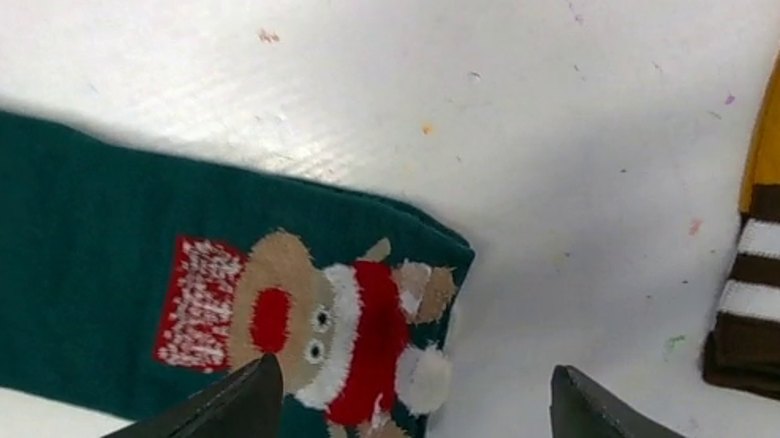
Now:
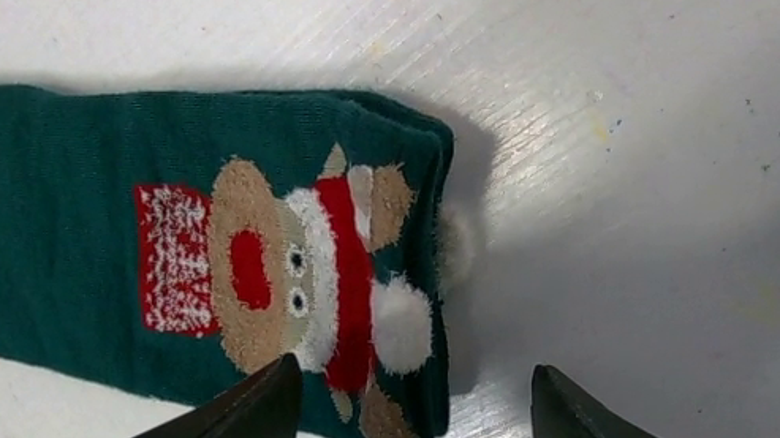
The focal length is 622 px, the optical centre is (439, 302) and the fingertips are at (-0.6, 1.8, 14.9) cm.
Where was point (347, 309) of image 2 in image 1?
[363, 361]
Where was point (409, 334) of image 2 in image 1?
[439, 387]
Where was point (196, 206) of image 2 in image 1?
[233, 262]
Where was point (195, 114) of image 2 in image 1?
[255, 191]
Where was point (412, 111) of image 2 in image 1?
[445, 227]
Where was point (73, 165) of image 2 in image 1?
[110, 208]
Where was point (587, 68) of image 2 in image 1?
[553, 216]
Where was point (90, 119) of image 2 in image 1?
[140, 172]
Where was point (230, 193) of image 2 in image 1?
[267, 257]
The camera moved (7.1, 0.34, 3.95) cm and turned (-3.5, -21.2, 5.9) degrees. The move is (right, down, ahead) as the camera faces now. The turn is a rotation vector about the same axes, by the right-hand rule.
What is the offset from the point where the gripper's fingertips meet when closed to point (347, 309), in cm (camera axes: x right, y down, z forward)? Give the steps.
Match in image 1: (363, 361)
Lens distortion: small
Without the rotation = (363, 361) rotated by (3.5, 21.2, -5.9) degrees = (601, 319)
Disparity in x = 601 - 347 = 254 px
Pixels from centre = 601 - 439 = 162 px
Depth = (focal length * move right - pixels from centre * move ahead) / disparity = (622 * 7.1 - 162 * 3.95) / 254 = (4416.2 - 639.9) / 254 = 3776.3 / 254 = 14.9 cm
Right of the camera = (x - centre x) * depth / focal length = (347 - 439) * 14.9 / 622 = -2.2 cm
Down from the camera = (y - centre y) * depth / focal length = (309 - 302) * 14.9 / 622 = 0.2 cm
From the fingertips = (right, down, depth) - fingertips = (-2.2, 0.2, 14.9) - (-0.6, 1.8, 14.9) = (-1.6, -1.6, 0.0) cm
Between the fingers? maybe
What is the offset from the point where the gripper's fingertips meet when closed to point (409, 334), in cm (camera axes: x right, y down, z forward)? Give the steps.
Match in image 1: (439, 387)
Lens distortion: small
Without the rotation = (439, 387) rotated by (3.5, 21.2, -5.9) degrees = (687, 340)
Disparity in x = 687 - 409 = 278 px
Pixels from centre = 687 - 439 = 248 px
Depth = (focal length * move right - pixels from centre * move ahead) / disparity = (622 * 7.1 - 248 * 3.95) / 278 = (4416.2 - 979.6) / 278 = 3436.6 / 278 = 12.4 cm
Right of the camera = (x - centre x) * depth / focal length = (409 - 439) * 12.4 / 622 = -0.6 cm
Down from the camera = (y - centre y) * depth / focal length = (334 - 302) * 12.4 / 622 = 0.6 cm
From the fingertips = (right, down, depth) - fingertips = (-0.6, 0.6, 12.4) - (-0.6, 1.8, 14.9) = (0.0, -1.2, -2.5) cm
Between the fingers? no
